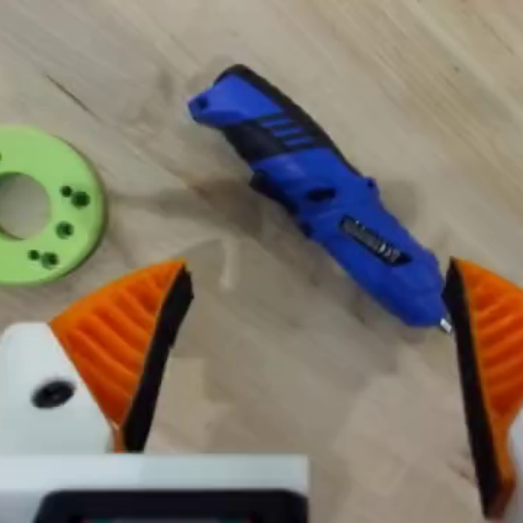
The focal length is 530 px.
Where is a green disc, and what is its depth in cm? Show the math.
Pixel: (2, 151)
Endpoints: (13, 127), (13, 284)
Size in pixels = 284 - 127 = 157 px
Real size ≈ 8.7 cm
Depth = focal length · real size / size in pixels = 530 · 8.7 / 157 = 29.4 cm
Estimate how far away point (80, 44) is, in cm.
31.2
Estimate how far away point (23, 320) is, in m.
0.32
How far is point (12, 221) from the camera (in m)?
0.31
